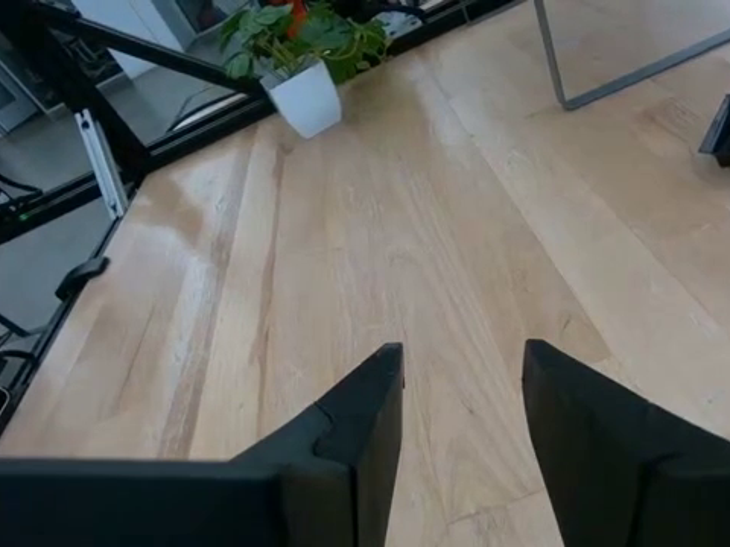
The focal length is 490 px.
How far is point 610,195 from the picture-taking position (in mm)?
293

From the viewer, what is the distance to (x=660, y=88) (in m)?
0.35

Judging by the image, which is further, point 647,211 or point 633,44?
point 633,44

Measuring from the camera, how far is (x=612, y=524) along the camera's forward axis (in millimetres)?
64

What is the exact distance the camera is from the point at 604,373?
0.702 ft

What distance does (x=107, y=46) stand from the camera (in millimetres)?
637

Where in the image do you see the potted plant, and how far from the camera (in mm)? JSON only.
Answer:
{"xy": [303, 55], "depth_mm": 525}

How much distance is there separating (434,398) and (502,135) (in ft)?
0.81

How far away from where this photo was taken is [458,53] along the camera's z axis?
0.58 metres

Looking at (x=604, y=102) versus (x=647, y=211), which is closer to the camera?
(x=647, y=211)

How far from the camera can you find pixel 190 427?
310 mm

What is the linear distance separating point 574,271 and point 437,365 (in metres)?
0.09

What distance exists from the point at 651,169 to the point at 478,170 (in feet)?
0.41

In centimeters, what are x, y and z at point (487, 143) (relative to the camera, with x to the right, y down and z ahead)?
(10.2, -10.8, 40.1)

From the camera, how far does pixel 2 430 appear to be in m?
0.40

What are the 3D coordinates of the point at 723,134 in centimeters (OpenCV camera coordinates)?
(21.3, -8.3, 27.1)

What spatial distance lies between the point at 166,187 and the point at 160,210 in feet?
0.21
